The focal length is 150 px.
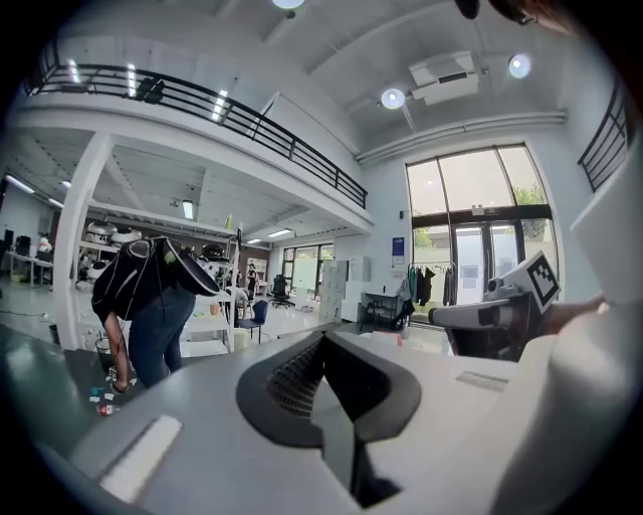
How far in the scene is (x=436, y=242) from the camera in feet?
10.227

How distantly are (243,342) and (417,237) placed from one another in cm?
432.3

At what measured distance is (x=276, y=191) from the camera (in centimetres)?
222.2

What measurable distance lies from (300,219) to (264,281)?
9.357ft

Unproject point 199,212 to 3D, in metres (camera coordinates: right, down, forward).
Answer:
(-3.405, -1.243, 3.494)

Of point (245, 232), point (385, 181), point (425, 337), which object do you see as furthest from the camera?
point (245, 232)

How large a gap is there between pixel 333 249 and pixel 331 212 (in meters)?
2.234

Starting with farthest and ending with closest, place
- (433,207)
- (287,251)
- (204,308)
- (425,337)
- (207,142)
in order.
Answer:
1. (287,251)
2. (433,207)
3. (425,337)
4. (204,308)
5. (207,142)

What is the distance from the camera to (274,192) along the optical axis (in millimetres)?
2247

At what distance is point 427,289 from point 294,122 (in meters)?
4.690

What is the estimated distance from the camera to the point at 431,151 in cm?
305.0

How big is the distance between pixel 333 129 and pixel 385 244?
11.151ft

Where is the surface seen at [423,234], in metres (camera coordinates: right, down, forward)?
(2.567, -0.555, 3.353)

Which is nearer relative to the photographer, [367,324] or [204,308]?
[204,308]

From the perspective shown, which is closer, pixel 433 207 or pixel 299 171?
pixel 299 171

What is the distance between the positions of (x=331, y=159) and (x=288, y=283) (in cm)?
458.7

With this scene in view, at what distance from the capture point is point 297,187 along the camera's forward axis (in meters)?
2.349

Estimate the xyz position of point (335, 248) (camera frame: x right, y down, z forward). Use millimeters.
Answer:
(470, -267, 4993)

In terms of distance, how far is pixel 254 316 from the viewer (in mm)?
2705

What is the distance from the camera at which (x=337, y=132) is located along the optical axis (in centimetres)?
340.8

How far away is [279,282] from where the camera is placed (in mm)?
5457

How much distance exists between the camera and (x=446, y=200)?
2.971 meters

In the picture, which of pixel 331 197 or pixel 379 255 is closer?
pixel 331 197
